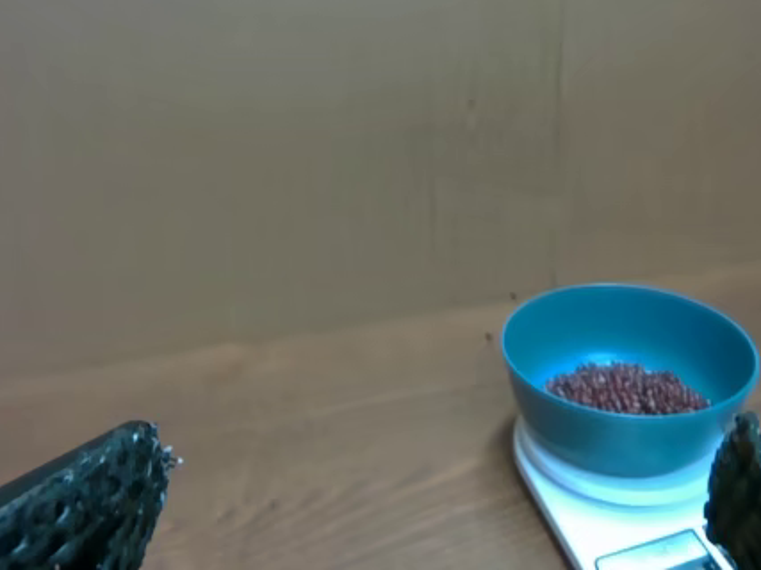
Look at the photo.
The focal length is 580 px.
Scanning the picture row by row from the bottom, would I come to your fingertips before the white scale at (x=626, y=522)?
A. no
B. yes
A
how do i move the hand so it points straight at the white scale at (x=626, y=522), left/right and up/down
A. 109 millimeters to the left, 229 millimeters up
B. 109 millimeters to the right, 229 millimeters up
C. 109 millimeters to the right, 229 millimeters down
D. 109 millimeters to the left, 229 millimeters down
C
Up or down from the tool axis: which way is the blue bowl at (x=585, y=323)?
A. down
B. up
A
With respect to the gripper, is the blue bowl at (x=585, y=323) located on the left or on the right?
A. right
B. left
A
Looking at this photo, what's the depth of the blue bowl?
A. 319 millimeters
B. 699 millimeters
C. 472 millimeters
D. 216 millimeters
C
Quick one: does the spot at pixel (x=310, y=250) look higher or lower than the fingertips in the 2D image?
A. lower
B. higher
B
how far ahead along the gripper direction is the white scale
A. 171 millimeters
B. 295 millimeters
A
